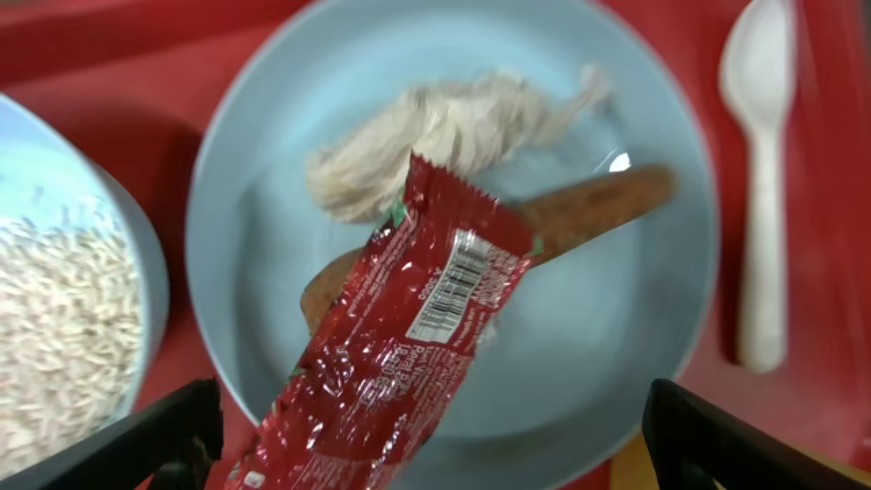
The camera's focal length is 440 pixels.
If we moved the red tray near (119, 67) instead of the camera, which way sideways would it need to go to be horizontally centred in the photo?
Right
The light blue bowl near (52, 181) needs to end up where the red tray near (119, 67) is; how far left/right, up/down and forward/back should it go by the camera's axes?
Right: 1.4 centimeters, up: 3.8 centimeters and forward: 0.9 centimeters
